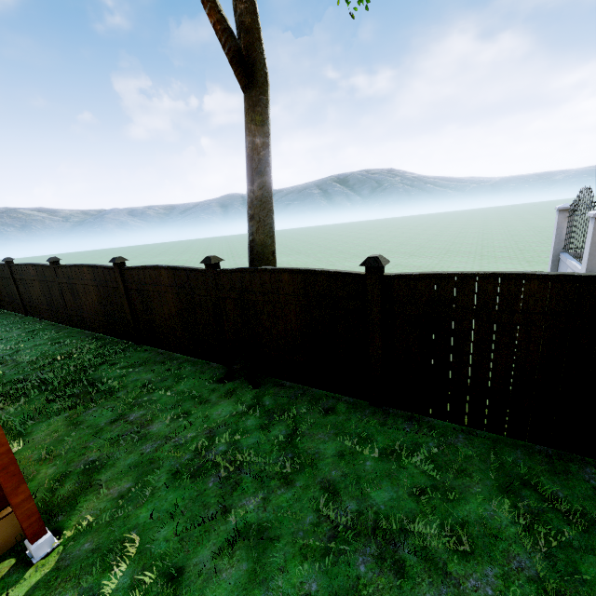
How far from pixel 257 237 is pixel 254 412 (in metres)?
2.91

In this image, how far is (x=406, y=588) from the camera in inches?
92.1

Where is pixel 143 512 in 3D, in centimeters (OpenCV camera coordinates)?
(-164, 228, 316)

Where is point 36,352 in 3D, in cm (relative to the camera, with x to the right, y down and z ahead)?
(-679, 142, 775)

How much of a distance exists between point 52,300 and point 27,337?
1.38 m

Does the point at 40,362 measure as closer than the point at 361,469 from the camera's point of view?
No

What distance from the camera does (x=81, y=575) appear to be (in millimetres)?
2637

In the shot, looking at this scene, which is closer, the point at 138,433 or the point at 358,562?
the point at 358,562

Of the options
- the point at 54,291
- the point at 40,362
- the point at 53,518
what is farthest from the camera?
the point at 54,291

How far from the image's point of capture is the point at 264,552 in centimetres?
268

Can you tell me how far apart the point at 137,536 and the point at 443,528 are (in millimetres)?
2909

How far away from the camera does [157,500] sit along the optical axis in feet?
10.8

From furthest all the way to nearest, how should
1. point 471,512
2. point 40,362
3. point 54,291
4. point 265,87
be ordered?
1. point 54,291
2. point 40,362
3. point 265,87
4. point 471,512

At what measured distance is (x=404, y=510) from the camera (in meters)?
2.93

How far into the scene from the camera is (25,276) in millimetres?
10359

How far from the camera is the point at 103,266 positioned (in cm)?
746

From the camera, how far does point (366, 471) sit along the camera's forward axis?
134 inches

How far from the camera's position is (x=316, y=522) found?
2.89m

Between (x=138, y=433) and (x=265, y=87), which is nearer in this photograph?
(x=138, y=433)

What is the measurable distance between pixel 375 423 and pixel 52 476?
420cm

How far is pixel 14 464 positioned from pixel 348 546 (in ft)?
10.0

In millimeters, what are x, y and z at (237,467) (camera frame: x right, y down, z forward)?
(-728, 2060, 3611)

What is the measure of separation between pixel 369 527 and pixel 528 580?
3.99 ft
